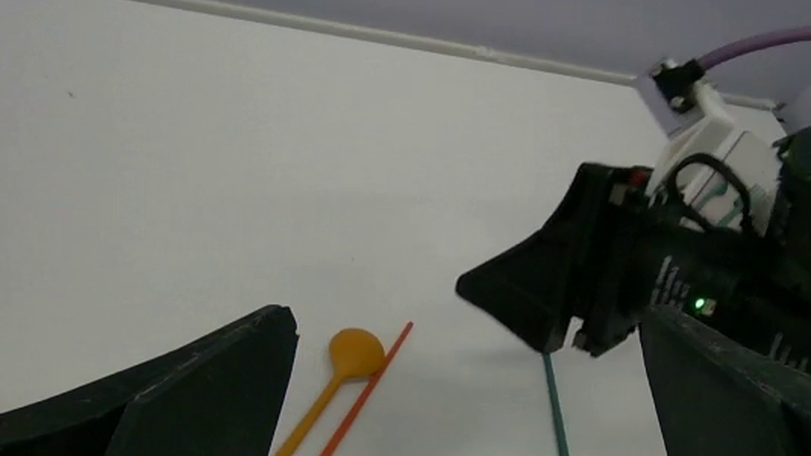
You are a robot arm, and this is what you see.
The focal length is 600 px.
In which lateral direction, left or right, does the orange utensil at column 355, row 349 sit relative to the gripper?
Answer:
Left
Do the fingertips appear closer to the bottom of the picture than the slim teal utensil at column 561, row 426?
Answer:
No
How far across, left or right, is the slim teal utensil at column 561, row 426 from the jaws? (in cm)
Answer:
6.3 cm right
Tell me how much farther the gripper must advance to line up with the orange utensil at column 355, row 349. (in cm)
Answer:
13.5 cm
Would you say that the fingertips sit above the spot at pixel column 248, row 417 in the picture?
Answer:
Yes
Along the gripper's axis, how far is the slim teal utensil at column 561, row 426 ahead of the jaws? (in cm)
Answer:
10.6 cm
